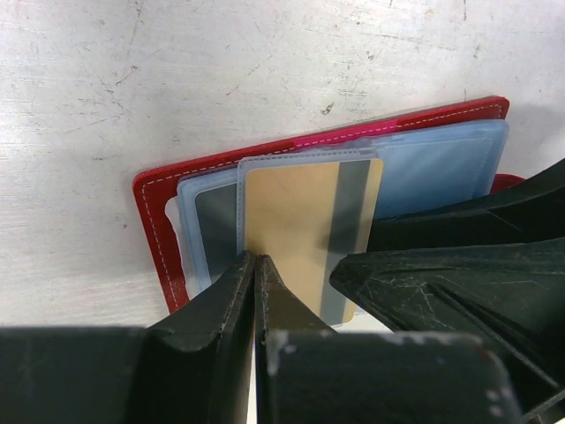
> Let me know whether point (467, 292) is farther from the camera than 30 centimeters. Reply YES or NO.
NO
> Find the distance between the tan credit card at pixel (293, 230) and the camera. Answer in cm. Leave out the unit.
15.3
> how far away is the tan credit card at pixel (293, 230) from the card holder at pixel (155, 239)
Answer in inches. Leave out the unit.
2.1
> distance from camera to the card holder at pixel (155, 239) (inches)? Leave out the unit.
5.5
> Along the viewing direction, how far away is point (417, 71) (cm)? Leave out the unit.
14.6
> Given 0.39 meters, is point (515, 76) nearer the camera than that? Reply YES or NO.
YES
